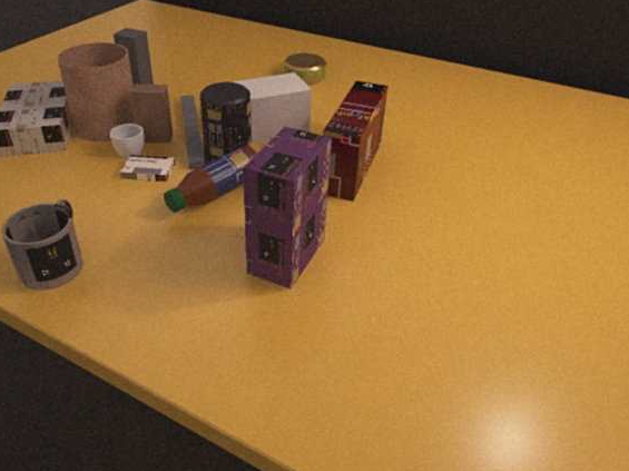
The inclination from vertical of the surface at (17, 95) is 90°.
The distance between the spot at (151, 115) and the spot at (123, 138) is 64 mm.
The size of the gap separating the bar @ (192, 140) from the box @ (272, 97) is 63 mm.
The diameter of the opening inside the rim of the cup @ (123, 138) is 43 mm.
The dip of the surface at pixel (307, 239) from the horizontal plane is 90°.
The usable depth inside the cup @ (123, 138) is 32 mm.
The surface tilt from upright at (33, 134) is 0°.
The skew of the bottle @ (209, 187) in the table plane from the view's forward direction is 40°.
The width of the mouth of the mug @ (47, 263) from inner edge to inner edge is 69 mm.
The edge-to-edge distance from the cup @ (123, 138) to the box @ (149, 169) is 6 mm.
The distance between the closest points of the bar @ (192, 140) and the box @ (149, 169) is 20 mm.
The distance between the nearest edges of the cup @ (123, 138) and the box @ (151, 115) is 6 mm.
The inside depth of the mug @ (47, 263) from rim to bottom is 67 mm.
